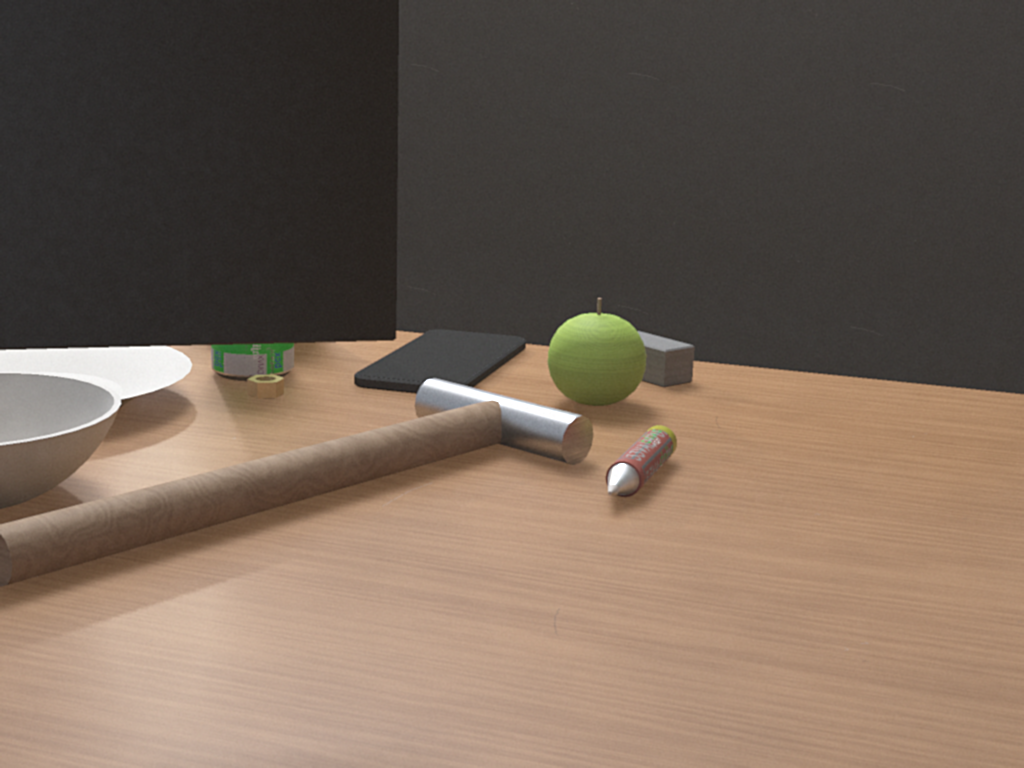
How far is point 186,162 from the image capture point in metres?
0.511

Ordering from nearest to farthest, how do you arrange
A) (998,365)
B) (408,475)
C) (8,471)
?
(8,471), (408,475), (998,365)

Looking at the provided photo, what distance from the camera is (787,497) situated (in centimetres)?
75.6

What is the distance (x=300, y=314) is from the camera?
0.533m

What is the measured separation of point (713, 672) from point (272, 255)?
8.71 inches

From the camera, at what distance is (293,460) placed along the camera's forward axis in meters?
0.715

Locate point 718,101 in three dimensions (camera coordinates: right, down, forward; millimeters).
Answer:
(177, -243, 1288)

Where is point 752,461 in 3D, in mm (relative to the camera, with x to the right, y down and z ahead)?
(131, 42, 815)

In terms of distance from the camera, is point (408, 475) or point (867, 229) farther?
point (867, 229)

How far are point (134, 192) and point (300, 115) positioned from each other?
62 millimetres

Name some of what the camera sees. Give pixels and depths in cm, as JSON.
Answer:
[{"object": "nut", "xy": [265, 386], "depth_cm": 91.4}, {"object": "hammer", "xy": [290, 478], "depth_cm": 70.8}]

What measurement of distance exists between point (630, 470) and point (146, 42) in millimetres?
341

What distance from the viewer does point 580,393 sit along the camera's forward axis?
901mm

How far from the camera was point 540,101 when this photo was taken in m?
1.339

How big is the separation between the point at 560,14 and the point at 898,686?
889 mm

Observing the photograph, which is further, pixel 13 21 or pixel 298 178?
pixel 298 178

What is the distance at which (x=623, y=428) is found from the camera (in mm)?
873

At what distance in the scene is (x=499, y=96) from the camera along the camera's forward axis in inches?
53.17
